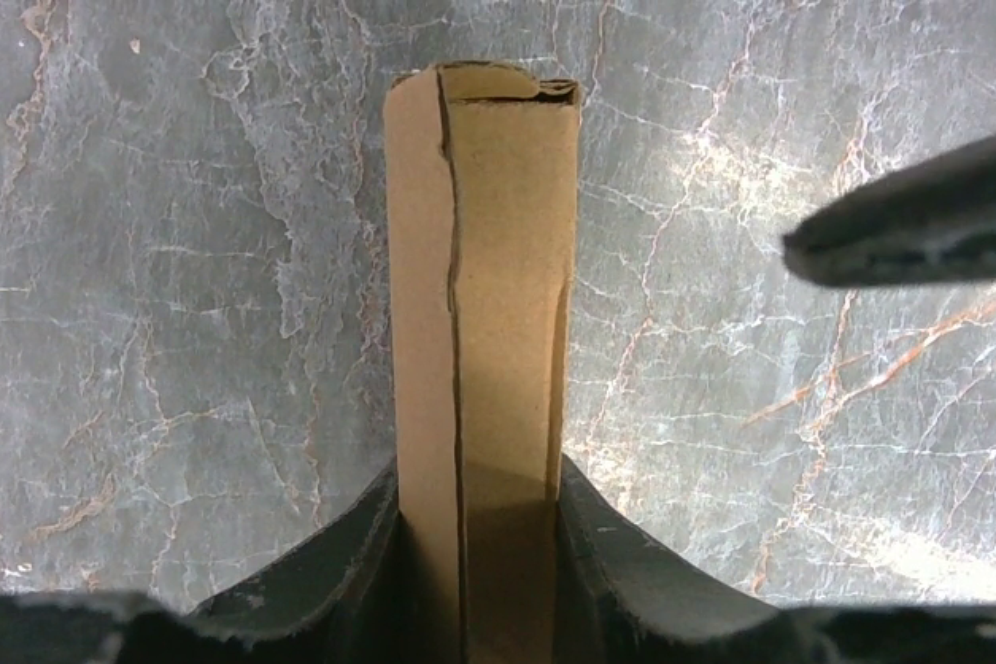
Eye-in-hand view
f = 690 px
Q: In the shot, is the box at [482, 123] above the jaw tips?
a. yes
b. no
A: a
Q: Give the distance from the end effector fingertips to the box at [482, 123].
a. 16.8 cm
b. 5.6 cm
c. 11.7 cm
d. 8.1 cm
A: d
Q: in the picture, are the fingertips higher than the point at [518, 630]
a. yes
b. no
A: a
